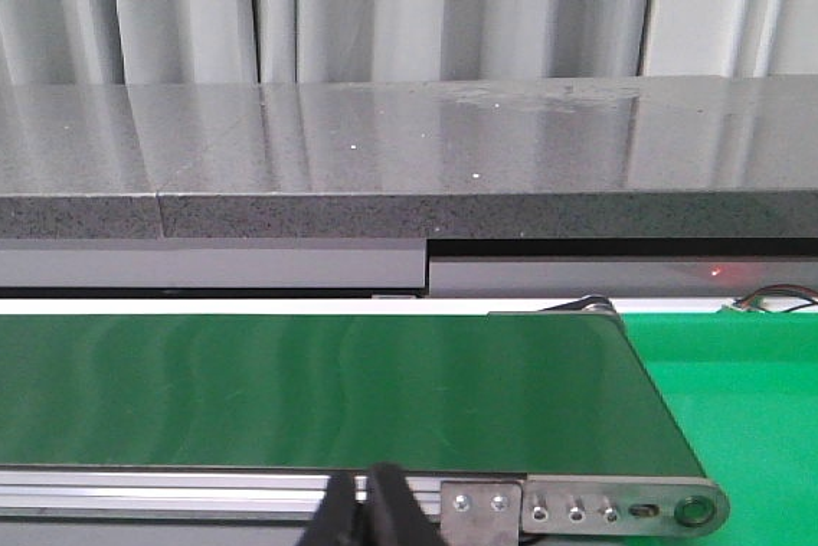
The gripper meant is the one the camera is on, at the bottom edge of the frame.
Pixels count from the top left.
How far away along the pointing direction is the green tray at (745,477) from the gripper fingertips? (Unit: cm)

23.9

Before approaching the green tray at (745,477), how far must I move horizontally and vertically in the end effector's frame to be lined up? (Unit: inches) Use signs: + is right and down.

[+8.1, +5.5]

